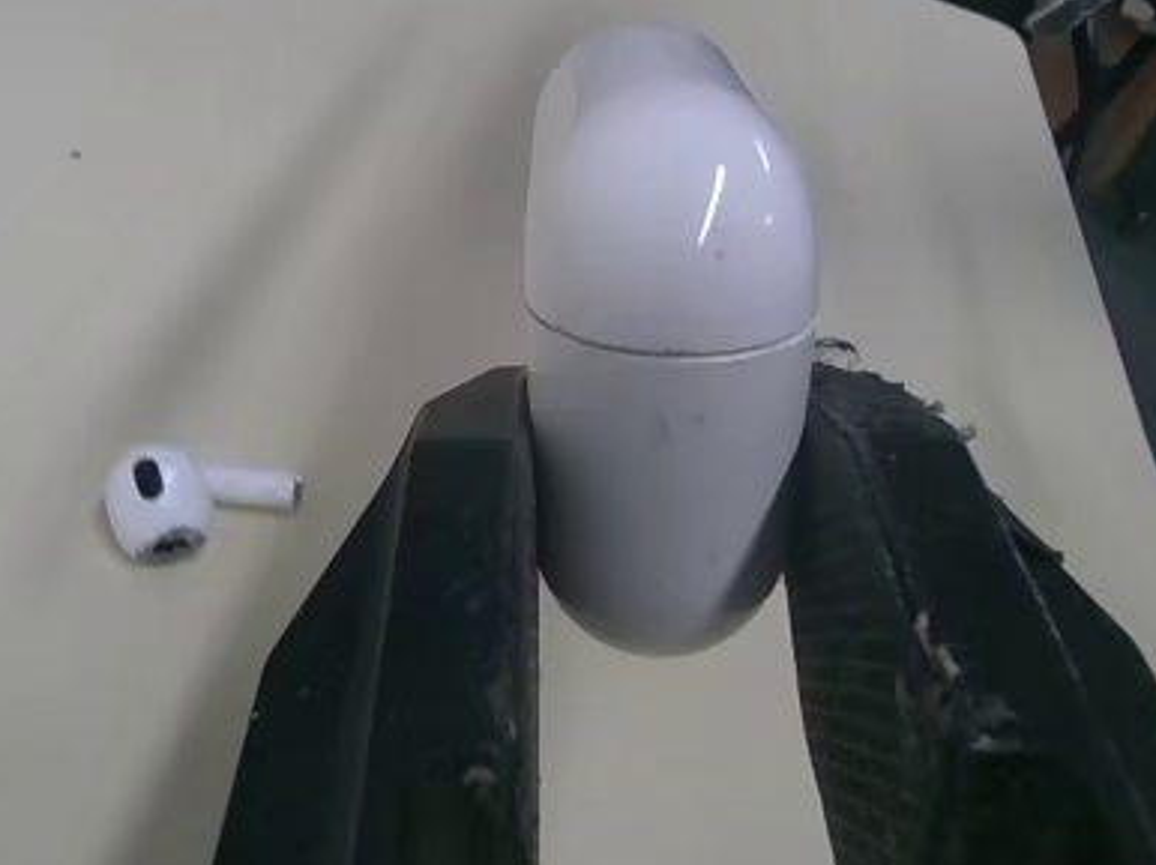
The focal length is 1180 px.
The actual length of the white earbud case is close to 46 mm.
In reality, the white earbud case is 19 mm wide.
